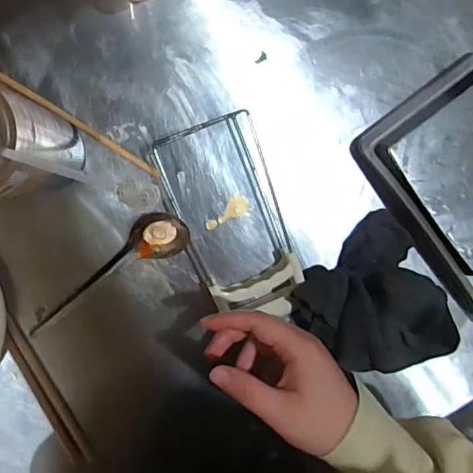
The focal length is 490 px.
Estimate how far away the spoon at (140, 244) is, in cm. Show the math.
Opposite edges: (30, 329), (189, 238)
Physical size parallel to the image plane ≈ 16.4 cm
Size in the image = sqrt((189 - 30)^2 + (329 - 238)^2) = 183 px
Depth = focal length * physical size / size in the image = 490 * 16.4 / 183 = 43.9 cm
